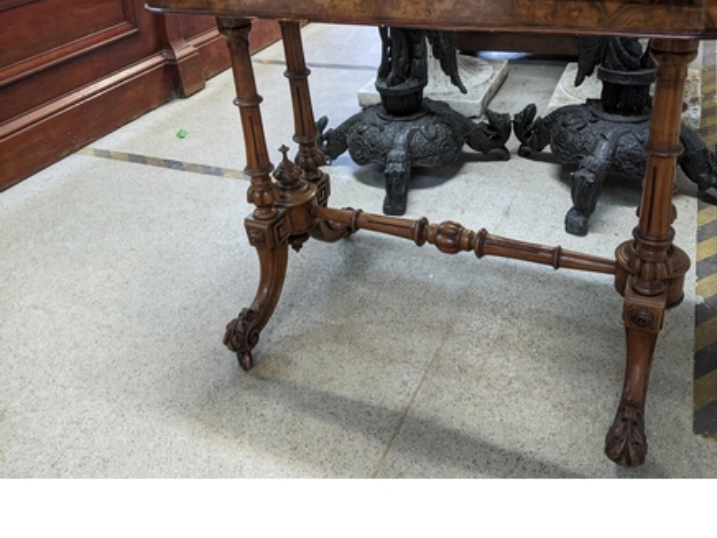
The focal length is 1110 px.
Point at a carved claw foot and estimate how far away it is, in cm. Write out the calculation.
Pixel: (627, 438)
Edge pixels: (625, 466), (629, 407)
Span in pixels = √((629 - 625)² + (466 - 407)²) = 59 px
True span ≈ 8.3 cm
Depth = focal length × true span / span in pixels = 1110 × 8.3 / 59 = 156.2 cm
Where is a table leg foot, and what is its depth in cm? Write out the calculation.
Pixel: (635, 377)
Edge pixels: (625, 466), (645, 296)
Span in pixels = √((645 - 625)² + (466 - 296)²) = 171 px
True span ≈ 24.5 cm
Depth = focal length × true span / span in pixels = 1110 × 24.5 / 171 = 159.0 cm
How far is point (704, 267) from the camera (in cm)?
196.2
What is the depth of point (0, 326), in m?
1.924
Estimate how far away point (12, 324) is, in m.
1.927
